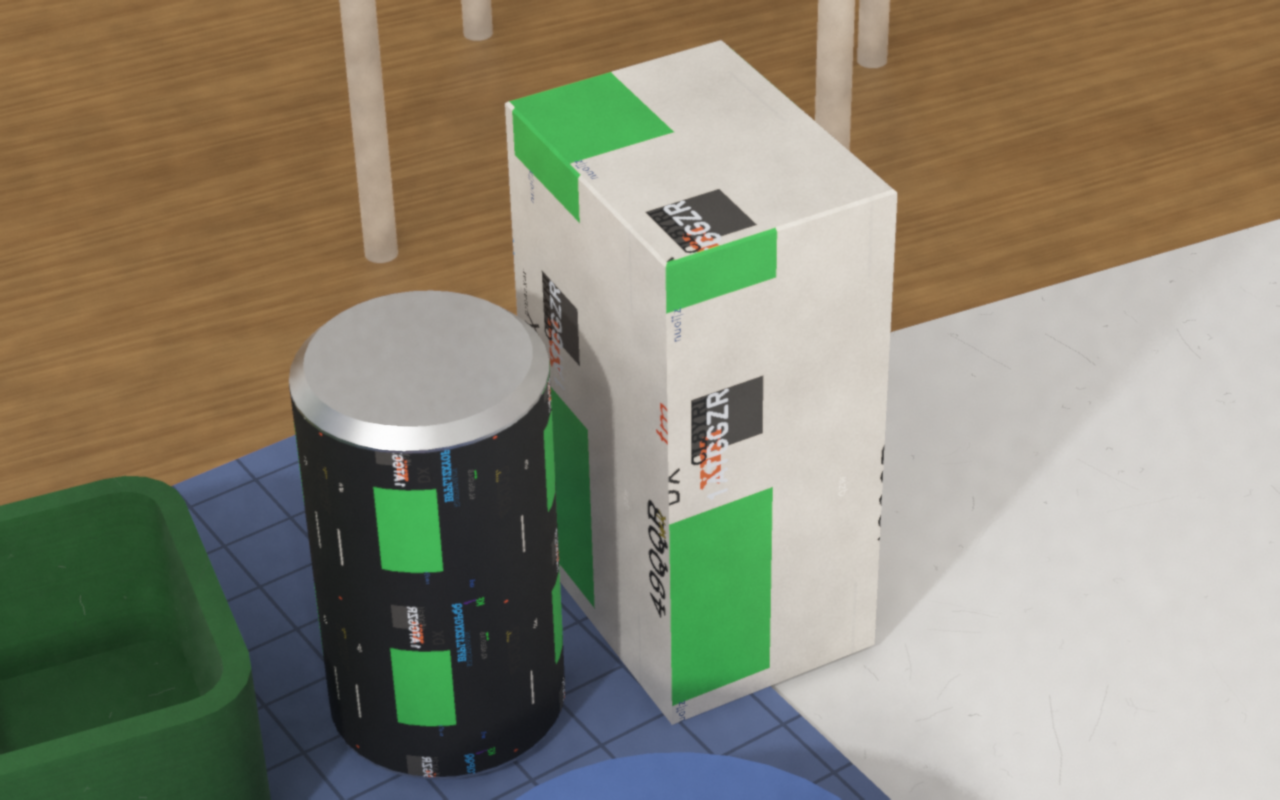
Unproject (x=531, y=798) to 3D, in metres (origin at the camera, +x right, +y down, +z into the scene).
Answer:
(-0.027, 0.098, 0.633)

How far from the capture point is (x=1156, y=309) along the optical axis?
0.88 metres

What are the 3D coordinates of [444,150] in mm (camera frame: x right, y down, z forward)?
(-176, -224, 2325)

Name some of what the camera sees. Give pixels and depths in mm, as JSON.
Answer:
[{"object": "can", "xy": [432, 530], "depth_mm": 646}]

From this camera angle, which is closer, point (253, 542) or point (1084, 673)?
point (1084, 673)

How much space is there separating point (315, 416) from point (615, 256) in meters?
0.09

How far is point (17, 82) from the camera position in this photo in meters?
2.43

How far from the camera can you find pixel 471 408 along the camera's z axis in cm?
63.7

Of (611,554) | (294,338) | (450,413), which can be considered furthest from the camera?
(294,338)

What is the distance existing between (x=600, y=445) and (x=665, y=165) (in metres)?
0.09

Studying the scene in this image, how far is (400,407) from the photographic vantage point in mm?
638

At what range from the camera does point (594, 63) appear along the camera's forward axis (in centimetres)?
244.3

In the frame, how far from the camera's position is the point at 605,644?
0.75m

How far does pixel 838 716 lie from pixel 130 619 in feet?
0.67

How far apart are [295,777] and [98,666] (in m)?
0.07

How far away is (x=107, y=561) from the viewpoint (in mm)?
725

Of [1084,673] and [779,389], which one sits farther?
[1084,673]

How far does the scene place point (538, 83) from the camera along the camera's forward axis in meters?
2.42
